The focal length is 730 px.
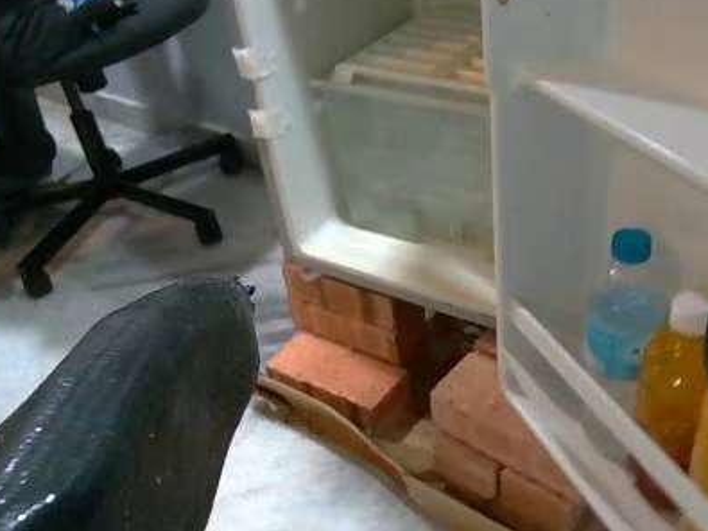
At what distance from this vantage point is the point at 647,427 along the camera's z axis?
0.51 meters

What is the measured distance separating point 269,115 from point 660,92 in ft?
1.82

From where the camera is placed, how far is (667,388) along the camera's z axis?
48.8 cm

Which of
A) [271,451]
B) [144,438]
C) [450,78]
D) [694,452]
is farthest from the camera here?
[271,451]

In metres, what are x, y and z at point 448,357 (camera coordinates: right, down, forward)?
(0.141, 0.137, 1.082)

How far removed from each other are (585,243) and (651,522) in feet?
0.73

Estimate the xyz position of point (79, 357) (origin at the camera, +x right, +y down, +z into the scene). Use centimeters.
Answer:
(-2.6, 0.9, 7.5)

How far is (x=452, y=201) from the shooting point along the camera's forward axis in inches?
36.26

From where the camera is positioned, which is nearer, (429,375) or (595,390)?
(595,390)

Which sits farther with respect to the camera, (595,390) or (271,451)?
(271,451)

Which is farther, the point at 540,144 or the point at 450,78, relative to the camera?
the point at 450,78

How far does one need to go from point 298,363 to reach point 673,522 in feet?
2.17

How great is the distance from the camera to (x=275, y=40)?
2.898 feet

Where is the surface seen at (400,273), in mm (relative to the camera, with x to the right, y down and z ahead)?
(61, 11, 948)

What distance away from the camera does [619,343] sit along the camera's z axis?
0.53 meters

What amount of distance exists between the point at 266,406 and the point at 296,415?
6.2 centimetres

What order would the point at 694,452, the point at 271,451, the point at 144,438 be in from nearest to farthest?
the point at 144,438
the point at 694,452
the point at 271,451

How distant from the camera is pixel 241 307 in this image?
9.8 centimetres

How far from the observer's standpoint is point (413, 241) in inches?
39.04

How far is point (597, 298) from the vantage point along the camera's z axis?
1.809 ft

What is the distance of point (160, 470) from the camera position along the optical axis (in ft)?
0.24

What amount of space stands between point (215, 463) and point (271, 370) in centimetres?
101.2
